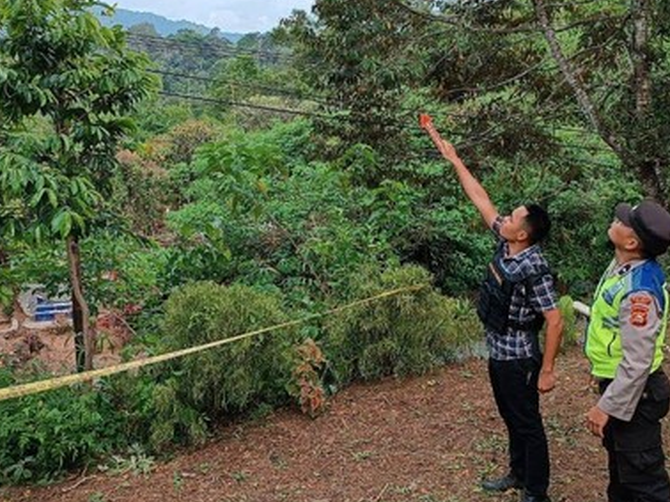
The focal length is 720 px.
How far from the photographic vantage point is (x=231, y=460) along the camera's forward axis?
4.32 metres

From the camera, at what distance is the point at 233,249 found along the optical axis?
6.43 metres

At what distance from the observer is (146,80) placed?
4.26 metres

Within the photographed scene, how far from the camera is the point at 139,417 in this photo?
14.8 ft

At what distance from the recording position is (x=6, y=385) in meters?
4.61

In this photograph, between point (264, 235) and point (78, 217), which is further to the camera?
point (264, 235)

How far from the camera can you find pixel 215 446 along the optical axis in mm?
4521

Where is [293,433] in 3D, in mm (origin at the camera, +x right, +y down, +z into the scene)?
(-274, 1184, 4694)

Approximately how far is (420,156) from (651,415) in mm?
7834

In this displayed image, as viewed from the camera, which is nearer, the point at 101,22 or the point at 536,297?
the point at 536,297

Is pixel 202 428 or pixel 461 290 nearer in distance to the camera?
pixel 202 428

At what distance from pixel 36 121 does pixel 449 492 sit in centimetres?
332

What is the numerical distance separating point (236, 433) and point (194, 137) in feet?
61.7

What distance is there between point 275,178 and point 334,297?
217 cm

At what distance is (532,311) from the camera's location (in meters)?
3.29

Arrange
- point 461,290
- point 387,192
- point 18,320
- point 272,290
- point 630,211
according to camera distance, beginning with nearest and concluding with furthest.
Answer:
point 630,211 < point 272,290 < point 387,192 < point 461,290 < point 18,320

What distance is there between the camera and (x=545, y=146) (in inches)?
404

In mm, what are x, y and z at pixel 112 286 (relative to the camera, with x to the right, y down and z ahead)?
(-1603, 253, 5128)

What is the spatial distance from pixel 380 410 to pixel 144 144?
7.96 feet

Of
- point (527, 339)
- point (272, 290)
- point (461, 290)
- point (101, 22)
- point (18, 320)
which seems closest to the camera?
point (527, 339)

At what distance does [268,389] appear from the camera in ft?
16.2

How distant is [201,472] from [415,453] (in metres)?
1.26

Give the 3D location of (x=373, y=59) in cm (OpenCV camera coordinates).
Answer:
(50, -252, 935)
